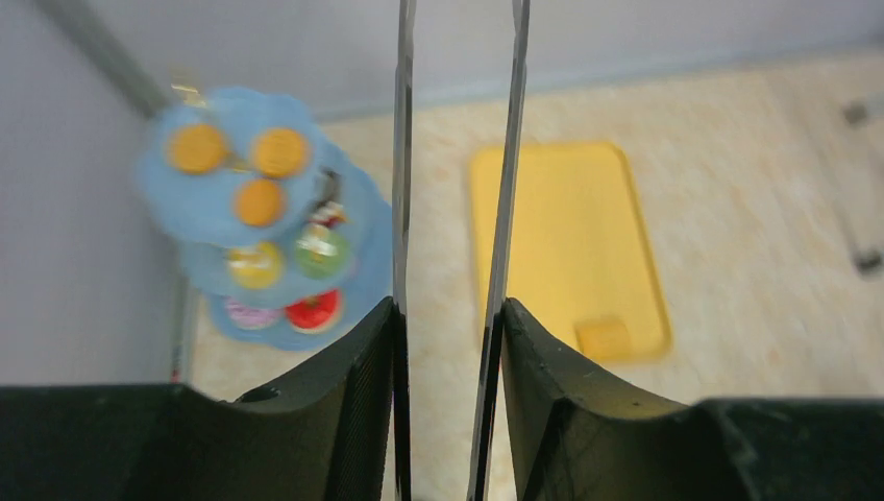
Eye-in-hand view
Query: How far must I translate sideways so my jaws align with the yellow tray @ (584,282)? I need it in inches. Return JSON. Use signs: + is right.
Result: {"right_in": 6.5}
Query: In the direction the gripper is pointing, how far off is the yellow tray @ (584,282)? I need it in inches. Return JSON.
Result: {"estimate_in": 9.8}
